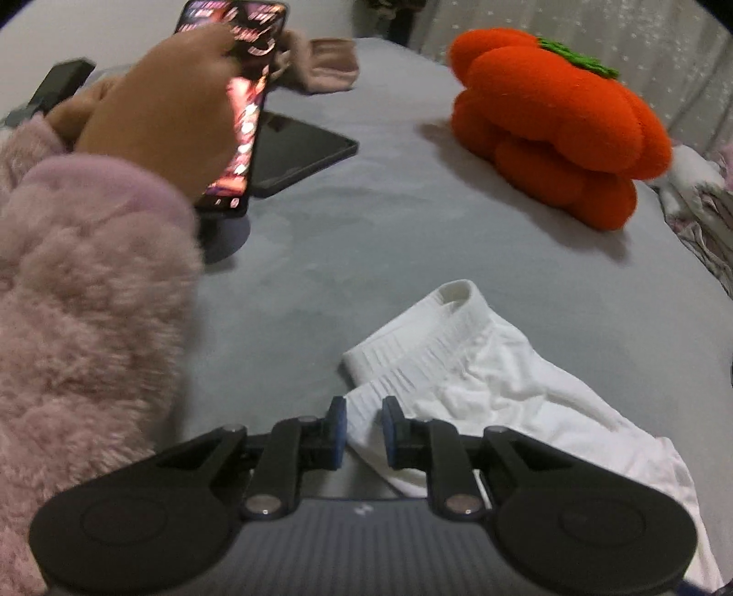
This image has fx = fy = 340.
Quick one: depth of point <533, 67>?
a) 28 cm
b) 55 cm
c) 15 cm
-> a)
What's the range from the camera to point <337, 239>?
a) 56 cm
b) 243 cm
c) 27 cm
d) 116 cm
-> c)
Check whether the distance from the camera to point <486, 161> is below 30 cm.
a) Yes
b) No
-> b)
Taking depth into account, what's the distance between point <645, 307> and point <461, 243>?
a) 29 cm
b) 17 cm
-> a)
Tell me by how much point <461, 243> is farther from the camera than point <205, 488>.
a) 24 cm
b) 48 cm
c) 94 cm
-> a)
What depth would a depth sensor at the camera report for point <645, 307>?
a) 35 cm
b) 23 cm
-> a)
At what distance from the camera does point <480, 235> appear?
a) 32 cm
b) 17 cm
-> a)
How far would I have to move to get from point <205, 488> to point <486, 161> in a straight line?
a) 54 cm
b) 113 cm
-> a)
